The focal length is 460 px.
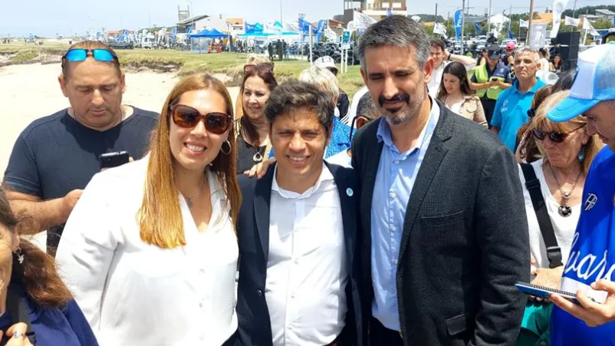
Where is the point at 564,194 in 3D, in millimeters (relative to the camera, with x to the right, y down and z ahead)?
(1441, 121, 2506)

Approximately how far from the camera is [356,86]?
1837cm

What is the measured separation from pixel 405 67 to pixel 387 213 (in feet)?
2.26

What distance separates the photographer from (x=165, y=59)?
37461 millimetres

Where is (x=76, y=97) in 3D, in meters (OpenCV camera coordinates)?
(-1.34, -0.44, 2.76)

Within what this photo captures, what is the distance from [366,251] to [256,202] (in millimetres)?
603

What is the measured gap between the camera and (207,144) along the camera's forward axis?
2131 mm

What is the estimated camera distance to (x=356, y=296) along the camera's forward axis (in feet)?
7.48

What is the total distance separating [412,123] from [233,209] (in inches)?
37.6

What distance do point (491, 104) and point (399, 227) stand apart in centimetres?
642

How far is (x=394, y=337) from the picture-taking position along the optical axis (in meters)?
2.35

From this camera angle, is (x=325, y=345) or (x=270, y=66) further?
(x=270, y=66)

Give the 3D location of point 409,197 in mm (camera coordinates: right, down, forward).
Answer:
(468, 112, 2094)

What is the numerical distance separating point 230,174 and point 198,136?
0.32 meters

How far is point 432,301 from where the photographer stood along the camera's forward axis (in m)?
2.09

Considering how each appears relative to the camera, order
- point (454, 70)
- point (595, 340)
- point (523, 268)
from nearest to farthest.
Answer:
point (595, 340) < point (523, 268) < point (454, 70)

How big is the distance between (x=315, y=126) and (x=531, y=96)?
165 inches

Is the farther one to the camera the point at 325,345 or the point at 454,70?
the point at 454,70

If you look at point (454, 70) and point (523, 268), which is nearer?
point (523, 268)

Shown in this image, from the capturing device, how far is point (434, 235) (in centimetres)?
202

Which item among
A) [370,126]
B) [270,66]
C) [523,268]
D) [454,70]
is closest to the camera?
[523,268]

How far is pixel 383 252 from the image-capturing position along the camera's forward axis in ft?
7.30

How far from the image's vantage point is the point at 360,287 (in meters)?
2.32
